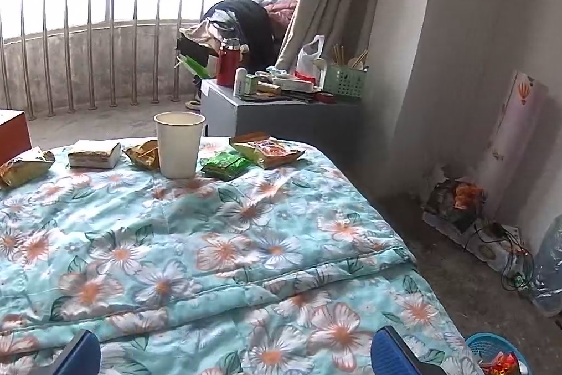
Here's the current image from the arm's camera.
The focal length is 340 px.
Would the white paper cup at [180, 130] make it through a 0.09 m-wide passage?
yes

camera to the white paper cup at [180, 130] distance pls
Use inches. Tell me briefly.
The estimated depth of the white paper cup at [180, 130] from the camera is 17.0 in.

